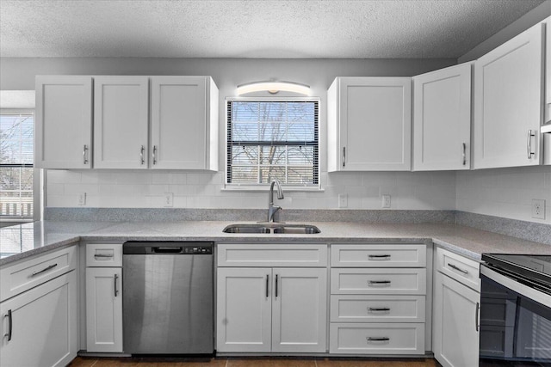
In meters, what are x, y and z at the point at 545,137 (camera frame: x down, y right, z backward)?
(-0.23, 1.36, -1.61)

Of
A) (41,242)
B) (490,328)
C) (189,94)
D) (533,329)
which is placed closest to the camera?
(533,329)

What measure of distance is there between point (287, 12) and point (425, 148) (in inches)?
56.7

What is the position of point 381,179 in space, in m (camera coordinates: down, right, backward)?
(-0.04, 0.97, -2.92)

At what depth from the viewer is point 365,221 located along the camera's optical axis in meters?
2.89

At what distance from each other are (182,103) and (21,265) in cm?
151

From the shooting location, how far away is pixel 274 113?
9.78 feet

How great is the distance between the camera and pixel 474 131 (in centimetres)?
217

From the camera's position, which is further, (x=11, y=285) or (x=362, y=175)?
(x=362, y=175)

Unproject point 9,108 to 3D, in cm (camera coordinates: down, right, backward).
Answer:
(-75, -267, -321)

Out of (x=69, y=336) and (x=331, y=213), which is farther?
(x=331, y=213)

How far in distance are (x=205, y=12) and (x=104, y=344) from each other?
235 cm

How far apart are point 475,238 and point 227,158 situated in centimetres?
206

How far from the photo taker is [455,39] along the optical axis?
256 cm

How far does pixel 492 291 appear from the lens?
151cm

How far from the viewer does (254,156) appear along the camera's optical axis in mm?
2986

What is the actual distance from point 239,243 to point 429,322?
4.64ft

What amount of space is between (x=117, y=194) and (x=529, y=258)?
3.02 meters

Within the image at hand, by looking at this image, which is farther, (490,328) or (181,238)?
(181,238)

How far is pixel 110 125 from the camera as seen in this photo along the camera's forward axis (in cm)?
258

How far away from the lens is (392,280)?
2.20 meters

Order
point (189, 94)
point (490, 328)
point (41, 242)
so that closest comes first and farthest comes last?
1. point (490, 328)
2. point (41, 242)
3. point (189, 94)

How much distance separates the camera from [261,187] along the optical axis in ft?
9.64
